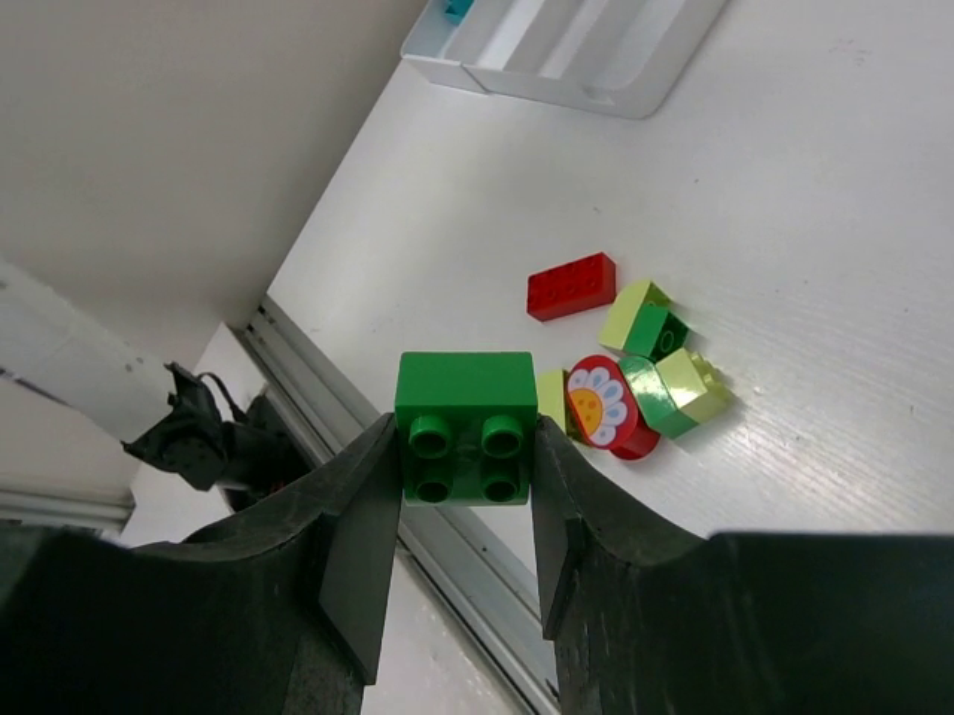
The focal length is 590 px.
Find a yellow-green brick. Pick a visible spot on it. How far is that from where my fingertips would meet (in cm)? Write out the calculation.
Where the fingertips would meet: pixel (466, 428), depth ~ 14.9 cm
Yellow-green brick: pixel (701, 395), depth ~ 31.0 cm
Forward = object depth - fingertip depth = 31.0 - 14.9 = 16.1 cm
Right of the fingertips ~ 11.8 cm
Down from the fingertips ~ 0.3 cm
Total distance = sqrt(forward**2 + right**2 + down**2) = sqrt(16.1**2 + 11.8**2 + 0.3**2) = 20.0 cm
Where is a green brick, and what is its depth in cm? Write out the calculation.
Location: (664, 417)
Edges: (624, 357), (680, 435)
Size in the image = sqrt((680 - 624)**2 + (435 - 357)**2) = 96 px
True size ~ 5.4 cm
Distance from the camera = focal length * true size / size in the image = 590 * 5.4 / 96 = 33.2 cm
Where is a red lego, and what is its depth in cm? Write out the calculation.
Location: (574, 286)
Edges: (527, 302), (615, 274)
Size in the image = sqrt((615 - 527)**2 + (302 - 274)**2) = 92 px
True size ~ 6.6 cm
Distance from the camera = focal length * true size / size in the image = 590 * 6.6 / 92 = 42.3 cm
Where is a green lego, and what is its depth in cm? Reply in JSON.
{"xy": [465, 405], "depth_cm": 12.8}
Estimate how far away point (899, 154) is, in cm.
31.7
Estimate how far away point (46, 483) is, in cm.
74.6
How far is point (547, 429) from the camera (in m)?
0.129
